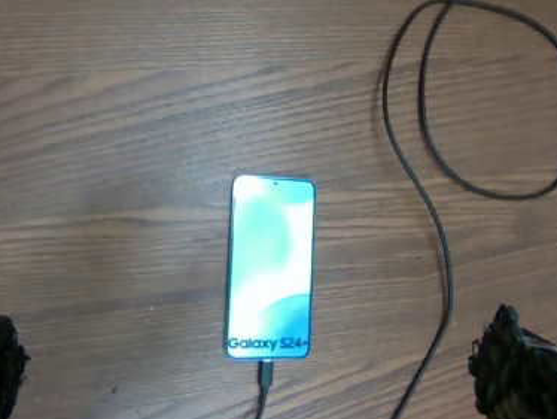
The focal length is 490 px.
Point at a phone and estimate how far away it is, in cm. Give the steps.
Position in the image: (273, 200)
Opposite edges: (267, 358), (273, 177)
Span in the image = sqrt((273 - 267)^2 + (358 - 177)^2) = 181 px
Real span ≈ 15.7 cm
Distance = focal length * real span / span in the image = 490 * 15.7 / 181 = 42.5 cm
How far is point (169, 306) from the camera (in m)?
0.41
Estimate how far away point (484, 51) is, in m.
0.50
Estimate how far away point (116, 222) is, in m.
0.41
